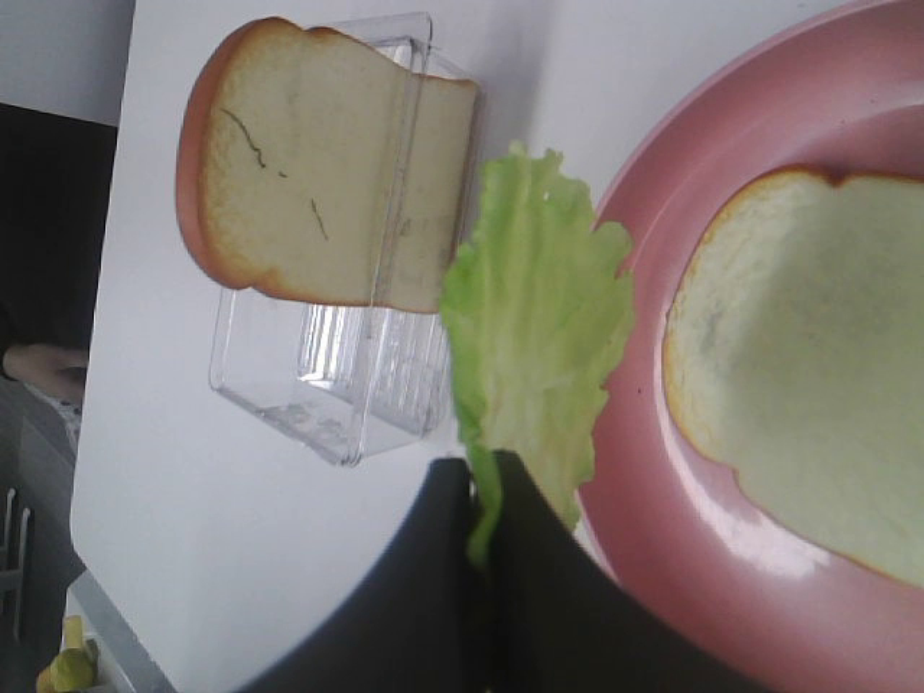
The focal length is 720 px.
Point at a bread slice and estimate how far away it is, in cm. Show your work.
Location: (290, 137)
Edges: (298, 299), (343, 35)
Span in the image = √((343 - 298)² + (299 - 35)²) = 268 px
True span ≈ 10.1 cm
Depth = focal length · true span / span in the image = 720 · 10.1 / 268 = 27.1 cm
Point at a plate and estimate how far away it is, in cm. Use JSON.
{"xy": [826, 94], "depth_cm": 22.0}
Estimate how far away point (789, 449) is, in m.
0.22
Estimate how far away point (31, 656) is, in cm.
275.5
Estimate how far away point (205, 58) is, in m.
0.54
